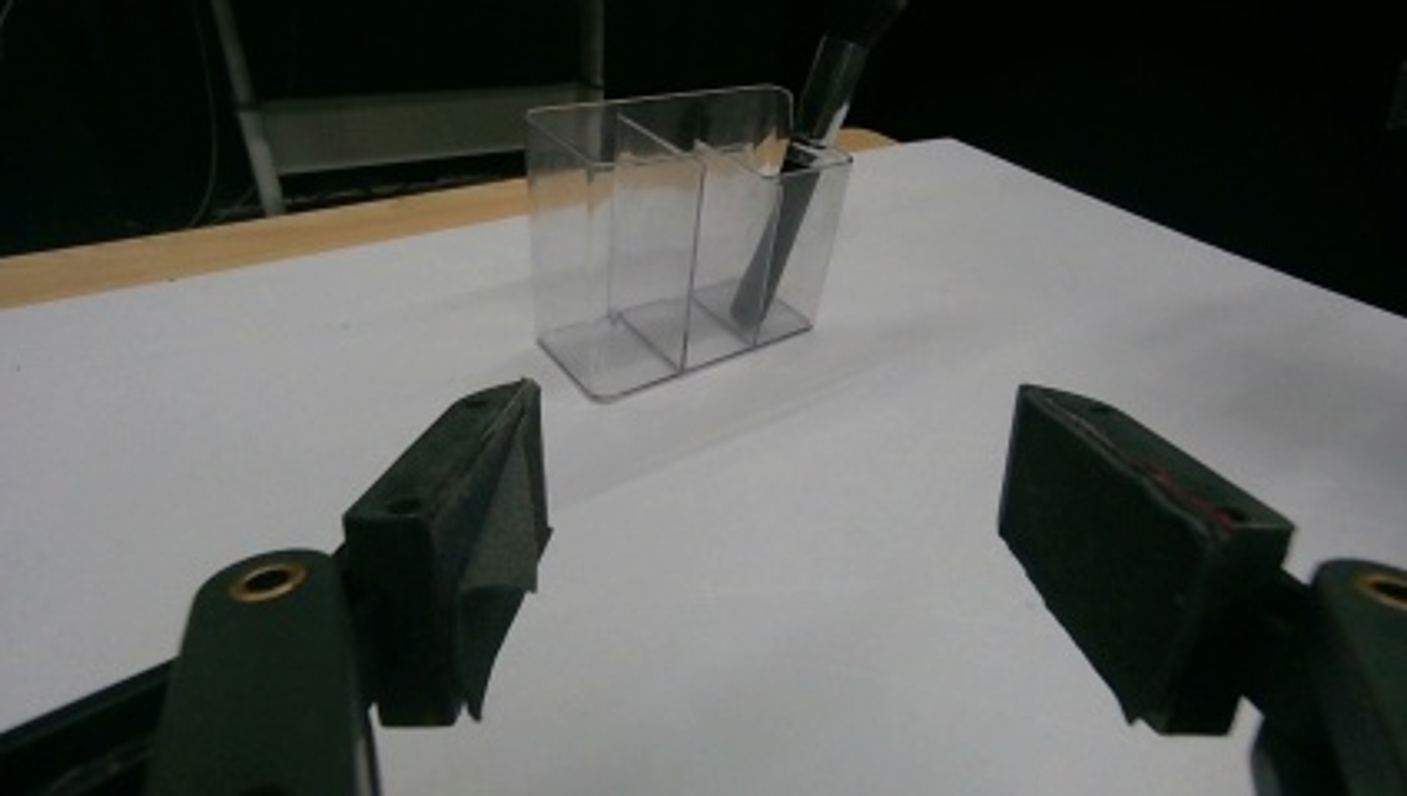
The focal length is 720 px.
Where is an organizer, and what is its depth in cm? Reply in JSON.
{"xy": [685, 207], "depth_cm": 26.5}
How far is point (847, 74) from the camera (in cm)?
29.8
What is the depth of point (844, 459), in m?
0.288
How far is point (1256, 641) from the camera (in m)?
0.068
